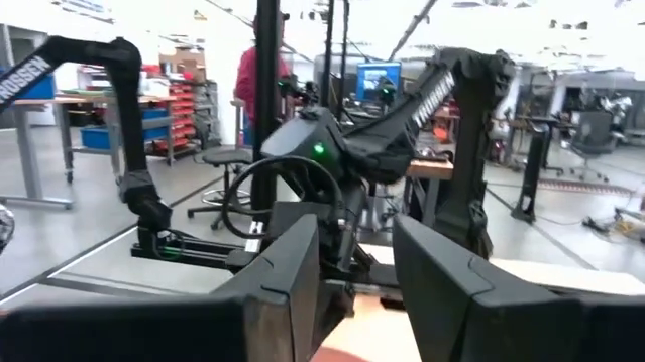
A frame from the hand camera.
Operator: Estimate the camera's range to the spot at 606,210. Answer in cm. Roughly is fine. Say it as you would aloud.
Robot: three hundred seventy-six centimetres
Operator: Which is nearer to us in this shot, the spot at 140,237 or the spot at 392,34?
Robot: the spot at 140,237
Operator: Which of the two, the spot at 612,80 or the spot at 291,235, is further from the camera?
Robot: the spot at 612,80
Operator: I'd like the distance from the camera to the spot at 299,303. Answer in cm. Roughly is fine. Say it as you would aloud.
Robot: seven centimetres
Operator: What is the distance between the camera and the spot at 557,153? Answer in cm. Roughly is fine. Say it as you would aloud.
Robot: five hundred eleven centimetres
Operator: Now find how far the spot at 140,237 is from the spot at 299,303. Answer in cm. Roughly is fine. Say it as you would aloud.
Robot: sixty-eight centimetres
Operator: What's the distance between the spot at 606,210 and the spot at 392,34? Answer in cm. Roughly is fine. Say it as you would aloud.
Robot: three hundred forty-six centimetres
